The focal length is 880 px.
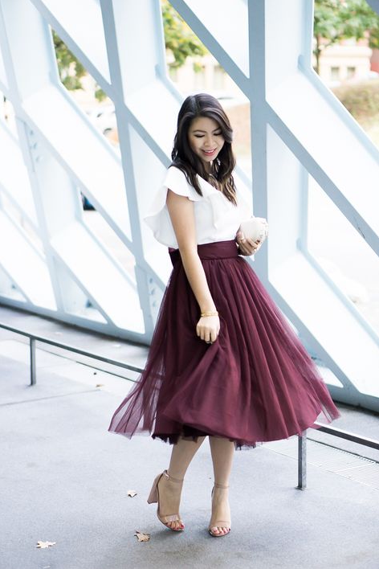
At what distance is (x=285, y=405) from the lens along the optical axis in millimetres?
2961

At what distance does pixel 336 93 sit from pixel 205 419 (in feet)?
7.30

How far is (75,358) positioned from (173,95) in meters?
2.00

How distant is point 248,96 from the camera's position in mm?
4324

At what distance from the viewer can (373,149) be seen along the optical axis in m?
4.31

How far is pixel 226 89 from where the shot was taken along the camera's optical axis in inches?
196

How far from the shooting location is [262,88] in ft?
13.8

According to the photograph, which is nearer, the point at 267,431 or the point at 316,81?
the point at 267,431

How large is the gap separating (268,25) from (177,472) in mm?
2108

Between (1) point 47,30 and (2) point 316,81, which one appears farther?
(1) point 47,30

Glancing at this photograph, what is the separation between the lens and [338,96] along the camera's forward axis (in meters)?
4.43

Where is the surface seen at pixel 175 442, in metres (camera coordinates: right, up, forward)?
(-0.05, -0.54, 3.03)

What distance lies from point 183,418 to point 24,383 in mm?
2917

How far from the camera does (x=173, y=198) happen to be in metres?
2.96

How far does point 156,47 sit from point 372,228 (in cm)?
198

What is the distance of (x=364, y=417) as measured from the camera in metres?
4.75

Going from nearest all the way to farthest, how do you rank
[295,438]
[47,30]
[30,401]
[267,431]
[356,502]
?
[267,431] → [356,502] → [295,438] → [30,401] → [47,30]

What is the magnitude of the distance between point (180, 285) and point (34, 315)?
4.90m

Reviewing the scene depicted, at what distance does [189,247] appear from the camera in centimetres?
296

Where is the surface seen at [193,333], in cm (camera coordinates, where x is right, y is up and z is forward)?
(1, -17, 301)

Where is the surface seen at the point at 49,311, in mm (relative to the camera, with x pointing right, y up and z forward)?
(-1198, -230, 7563)

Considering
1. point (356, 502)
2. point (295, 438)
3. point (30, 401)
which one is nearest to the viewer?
point (356, 502)

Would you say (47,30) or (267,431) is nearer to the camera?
(267,431)
